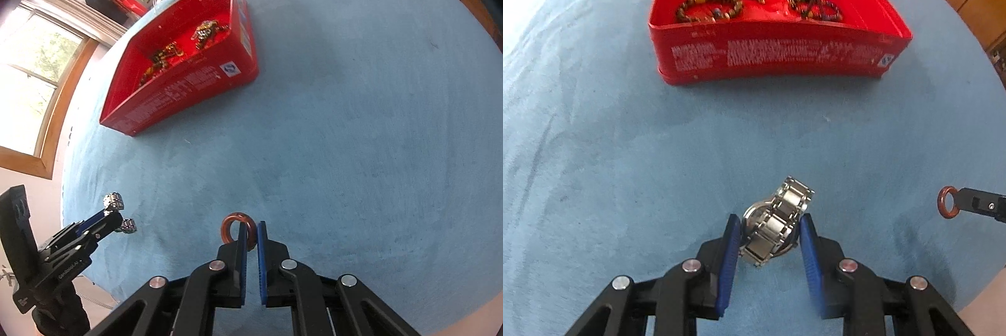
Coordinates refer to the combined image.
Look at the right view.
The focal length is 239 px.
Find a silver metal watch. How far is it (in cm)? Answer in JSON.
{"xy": [775, 220], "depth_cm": 11.5}
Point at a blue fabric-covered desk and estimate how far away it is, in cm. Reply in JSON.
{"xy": [575, 162], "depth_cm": 15.5}
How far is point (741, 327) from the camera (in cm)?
14.5
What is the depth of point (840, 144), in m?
0.207
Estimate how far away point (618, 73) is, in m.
0.187
